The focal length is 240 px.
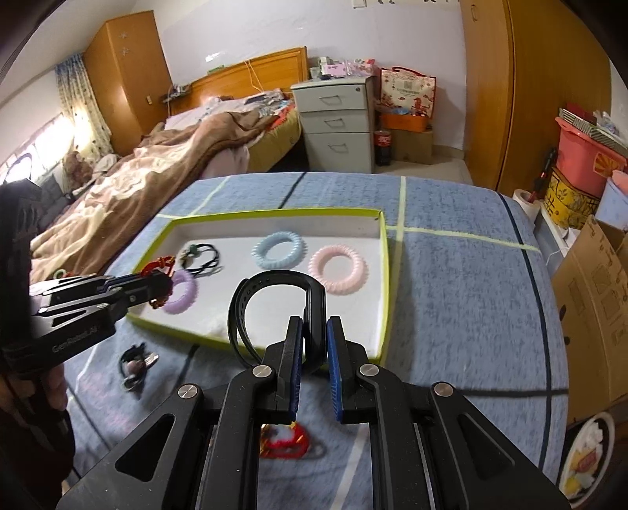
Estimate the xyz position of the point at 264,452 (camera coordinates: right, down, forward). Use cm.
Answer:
(-3.2, 12.8, 12.4)

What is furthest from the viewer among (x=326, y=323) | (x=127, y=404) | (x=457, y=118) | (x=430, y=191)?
(x=457, y=118)

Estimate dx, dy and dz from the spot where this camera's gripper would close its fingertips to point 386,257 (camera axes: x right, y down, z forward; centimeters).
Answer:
(5.9, -4.1, 5.9)

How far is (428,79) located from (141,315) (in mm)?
1628

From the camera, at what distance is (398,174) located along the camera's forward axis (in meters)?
1.301

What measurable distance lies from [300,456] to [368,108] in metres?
1.343

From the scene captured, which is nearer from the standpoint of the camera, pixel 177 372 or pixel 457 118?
pixel 177 372

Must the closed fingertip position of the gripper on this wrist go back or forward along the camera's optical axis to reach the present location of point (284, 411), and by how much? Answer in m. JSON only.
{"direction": "back", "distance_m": 0.069}

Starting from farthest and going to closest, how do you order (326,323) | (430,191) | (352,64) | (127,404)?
(352,64) > (430,191) > (127,404) > (326,323)

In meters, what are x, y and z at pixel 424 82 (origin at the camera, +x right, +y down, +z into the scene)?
(0.658, -1.065, 1.005)

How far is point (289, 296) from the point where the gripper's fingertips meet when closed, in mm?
88

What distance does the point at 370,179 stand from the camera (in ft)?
1.065

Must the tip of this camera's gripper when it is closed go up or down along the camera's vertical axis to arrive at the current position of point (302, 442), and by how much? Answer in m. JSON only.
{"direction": "down", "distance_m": 0.077}

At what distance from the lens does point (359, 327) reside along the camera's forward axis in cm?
18.3

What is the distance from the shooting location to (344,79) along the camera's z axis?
975 millimetres

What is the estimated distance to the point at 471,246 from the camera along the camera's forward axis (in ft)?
0.707

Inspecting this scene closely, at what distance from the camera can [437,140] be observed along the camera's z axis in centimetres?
136.5

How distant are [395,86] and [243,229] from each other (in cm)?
142.5

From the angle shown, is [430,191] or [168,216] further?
[168,216]

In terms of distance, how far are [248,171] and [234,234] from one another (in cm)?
75.1

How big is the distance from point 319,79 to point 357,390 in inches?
59.02

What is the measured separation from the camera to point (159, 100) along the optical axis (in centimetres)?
156.0

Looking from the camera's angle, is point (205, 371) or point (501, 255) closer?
point (205, 371)

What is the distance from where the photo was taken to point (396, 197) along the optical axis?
289 mm

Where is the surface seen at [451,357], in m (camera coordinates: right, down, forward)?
(0.105, 0.071, 0.150)

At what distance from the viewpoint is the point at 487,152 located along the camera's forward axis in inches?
31.56

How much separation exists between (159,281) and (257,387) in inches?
5.40
